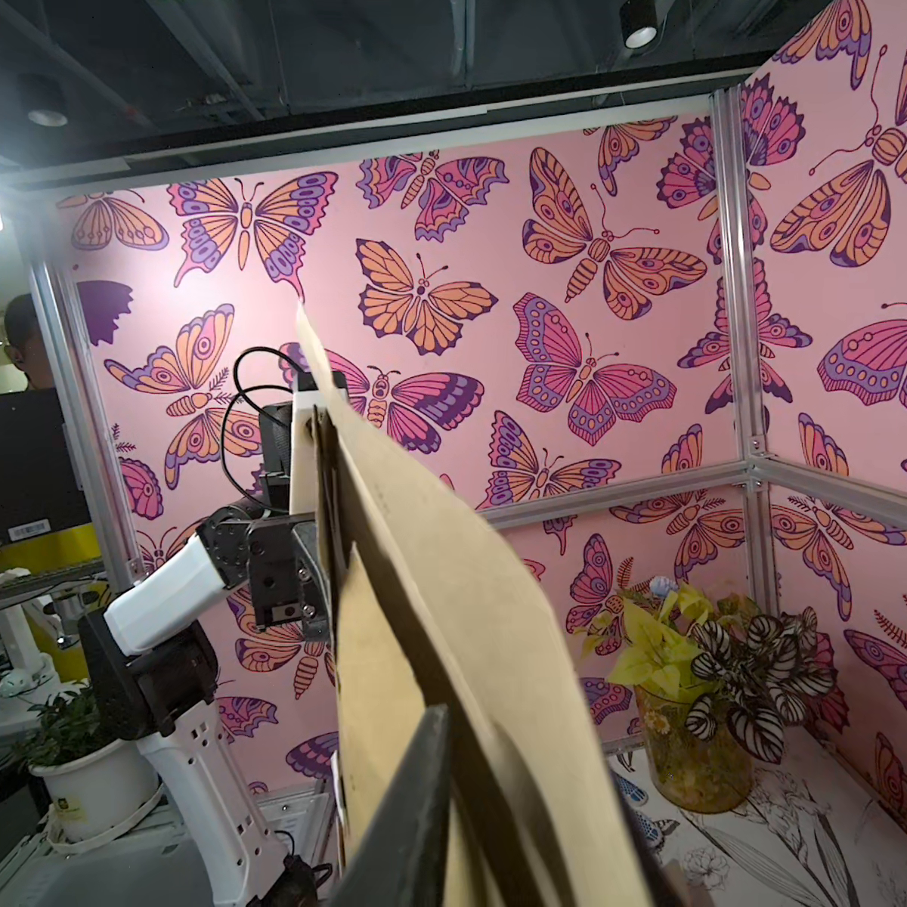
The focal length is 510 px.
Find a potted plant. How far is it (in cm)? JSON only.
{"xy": [91, 766], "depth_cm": 80.3}
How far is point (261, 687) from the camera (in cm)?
85.1
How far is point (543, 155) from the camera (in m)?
0.79
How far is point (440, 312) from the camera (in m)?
0.80
